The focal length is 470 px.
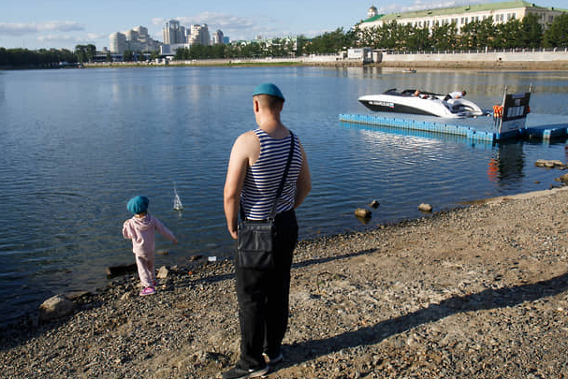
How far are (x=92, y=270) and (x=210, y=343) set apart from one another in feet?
20.9

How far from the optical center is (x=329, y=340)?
20.2 ft

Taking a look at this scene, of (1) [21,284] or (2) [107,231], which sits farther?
(2) [107,231]

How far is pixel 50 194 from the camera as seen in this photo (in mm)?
18072

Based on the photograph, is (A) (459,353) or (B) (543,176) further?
(B) (543,176)

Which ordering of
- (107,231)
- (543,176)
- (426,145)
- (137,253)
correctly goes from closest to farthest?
(137,253), (107,231), (543,176), (426,145)

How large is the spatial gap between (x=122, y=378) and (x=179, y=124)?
3158 centimetres

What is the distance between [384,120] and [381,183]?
612 inches

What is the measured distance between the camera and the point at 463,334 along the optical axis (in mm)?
6112

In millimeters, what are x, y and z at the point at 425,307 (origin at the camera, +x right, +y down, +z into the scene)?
(2141, 1786, 7049)

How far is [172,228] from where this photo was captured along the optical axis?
14.1m

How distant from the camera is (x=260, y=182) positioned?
4664mm

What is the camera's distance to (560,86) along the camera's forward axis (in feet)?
217

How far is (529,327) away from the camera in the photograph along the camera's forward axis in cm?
623

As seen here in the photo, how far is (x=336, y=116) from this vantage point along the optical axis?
40219 millimetres

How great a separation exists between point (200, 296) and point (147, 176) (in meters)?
12.8

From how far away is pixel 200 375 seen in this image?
18.1 feet

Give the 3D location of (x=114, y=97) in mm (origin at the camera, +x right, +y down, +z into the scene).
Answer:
(-22420, -12144, 62098)

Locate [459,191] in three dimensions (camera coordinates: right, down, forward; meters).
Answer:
(7.10, 0.07, 18.75)

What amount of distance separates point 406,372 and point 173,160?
781 inches

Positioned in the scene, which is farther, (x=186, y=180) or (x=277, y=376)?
(x=186, y=180)

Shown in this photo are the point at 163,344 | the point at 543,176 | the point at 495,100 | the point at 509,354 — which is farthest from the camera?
the point at 495,100

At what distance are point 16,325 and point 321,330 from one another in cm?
624
